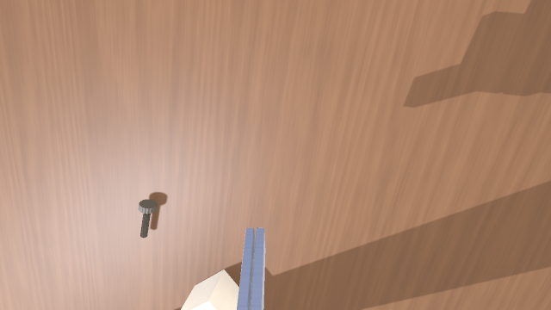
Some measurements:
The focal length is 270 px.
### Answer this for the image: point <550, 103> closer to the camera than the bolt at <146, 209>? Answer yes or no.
yes

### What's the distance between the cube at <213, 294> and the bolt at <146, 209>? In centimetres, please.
8.8 centimetres

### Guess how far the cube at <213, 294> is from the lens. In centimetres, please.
21.7 centimetres

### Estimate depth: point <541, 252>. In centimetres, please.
19.5 centimetres

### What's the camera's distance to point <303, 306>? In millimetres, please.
243 millimetres

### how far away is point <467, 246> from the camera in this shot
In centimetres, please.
20.2 centimetres

